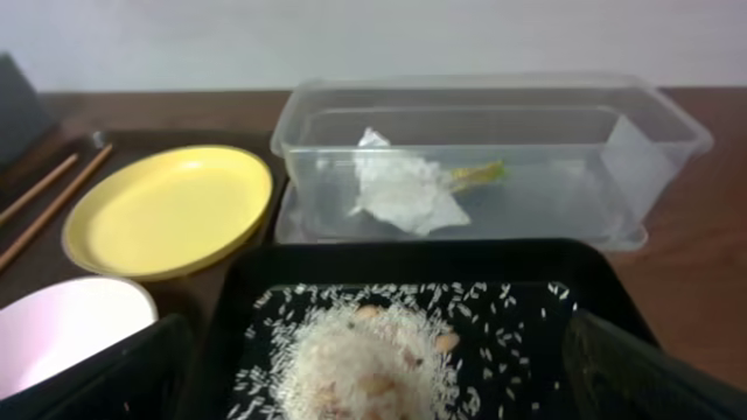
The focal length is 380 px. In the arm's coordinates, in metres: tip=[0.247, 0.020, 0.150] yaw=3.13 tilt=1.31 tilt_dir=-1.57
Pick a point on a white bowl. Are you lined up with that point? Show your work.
White bowl: at (89, 310)
Where the gripper would land, going straight down: below the image
Offset right in the image ≈ -0.200 m
Offset up in the image ≈ 0.102 m
Image right, in the arm's axes = (cos(yaw), sin(yaw)) = (cos(3.13), sin(3.13)) = (-1.000, 0.012)
Image up, in the arm's axes = (-sin(yaw), cos(yaw)) = (-0.012, -1.000)
Move = offset right × image right + offset up × image up = -0.200 × (-1.000, 0.012) + 0.102 × (-0.012, -1.000) = (0.199, -0.104) m
Target = tip + move = (0.247, 0.020) + (0.199, -0.104) = (0.446, -0.084) m
Length of the move = √(0.199² + (-0.104)²) = 0.225 m
Lined up (within 0.02 m)? 0.225 ≥ 0.02, so no
